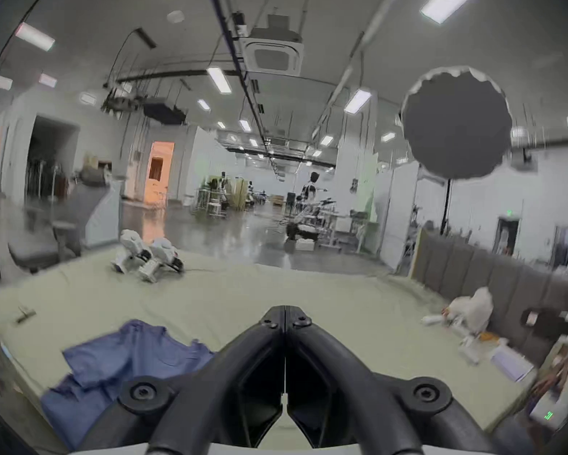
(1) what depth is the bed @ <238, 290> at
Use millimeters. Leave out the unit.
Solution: 856
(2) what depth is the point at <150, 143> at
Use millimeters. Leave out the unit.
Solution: 5812
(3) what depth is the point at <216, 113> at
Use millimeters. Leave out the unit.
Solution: 6694
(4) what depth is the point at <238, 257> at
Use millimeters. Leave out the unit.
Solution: 2838
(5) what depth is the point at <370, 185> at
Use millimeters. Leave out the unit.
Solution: 4007
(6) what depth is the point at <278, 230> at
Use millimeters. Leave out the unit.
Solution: 5243
